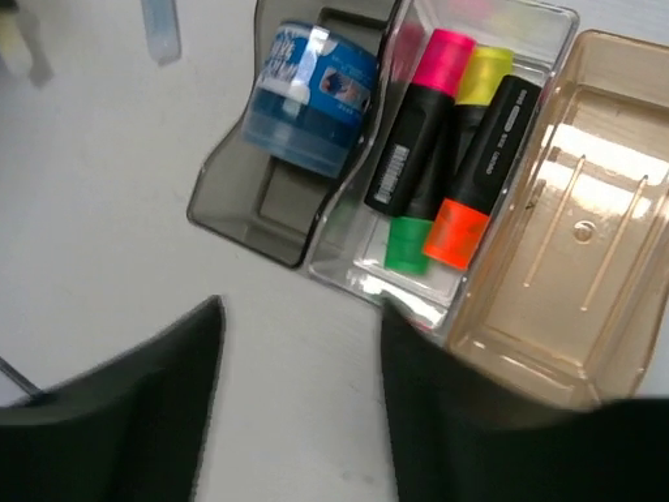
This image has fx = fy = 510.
pixel of the bins = (634, 72)
measured distance point (77, 12) to point (67, 81) = 6 centimeters
further back: point (387, 131) or point (224, 447) = point (224, 447)
